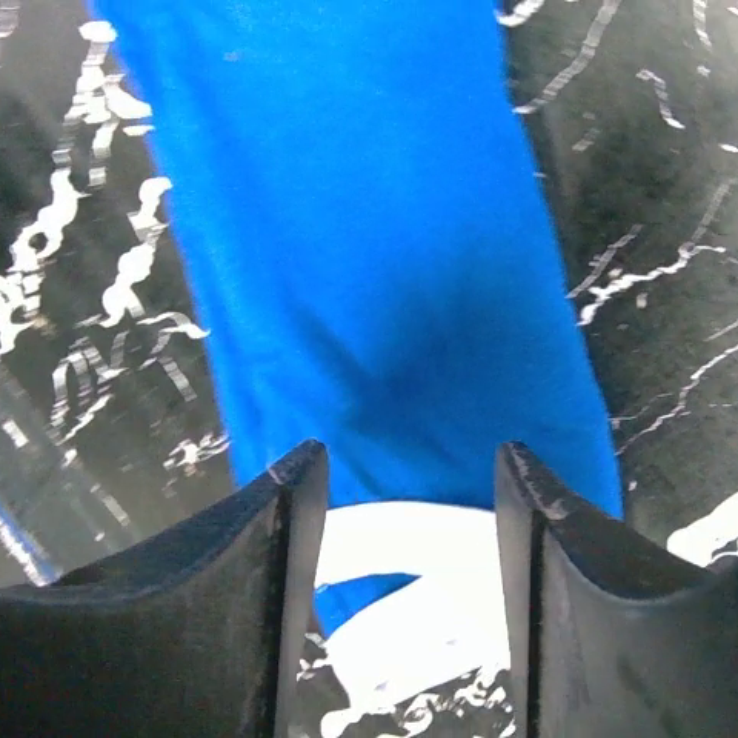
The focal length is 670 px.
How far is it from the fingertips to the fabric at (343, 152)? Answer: 7.4 centimeters.
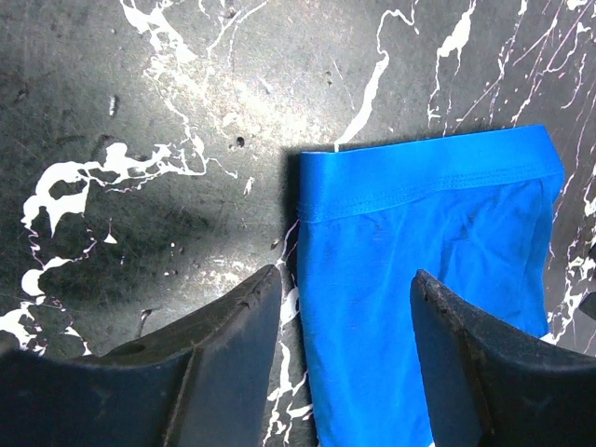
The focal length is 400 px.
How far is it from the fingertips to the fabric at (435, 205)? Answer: 9.0 centimeters.
